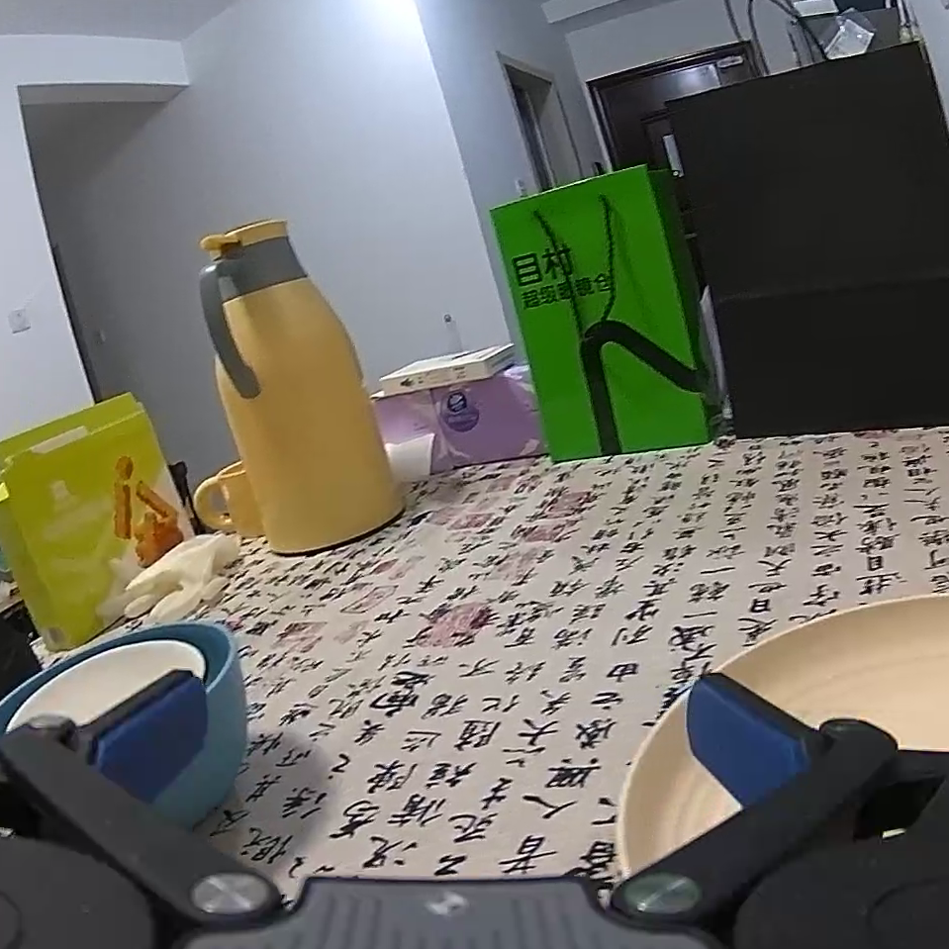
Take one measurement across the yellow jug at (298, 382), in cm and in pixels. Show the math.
Real span ≈ 14.0 cm
Edge pixels: (224, 407), (358, 363)
Span in pixels = √((358 - 224)² + (407 - 363)²) = 141 px
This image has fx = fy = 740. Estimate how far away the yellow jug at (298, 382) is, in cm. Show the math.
Depth = focal length × real span / span in pixels = 740 × 14.0 / 141 = 73.5 cm
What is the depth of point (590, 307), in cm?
71.8
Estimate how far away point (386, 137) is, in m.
3.02
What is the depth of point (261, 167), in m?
3.34
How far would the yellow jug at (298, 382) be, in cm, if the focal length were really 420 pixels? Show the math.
Depth = focal length × real span / span in pixels = 420 × 14.0 / 141 = 41.7 cm
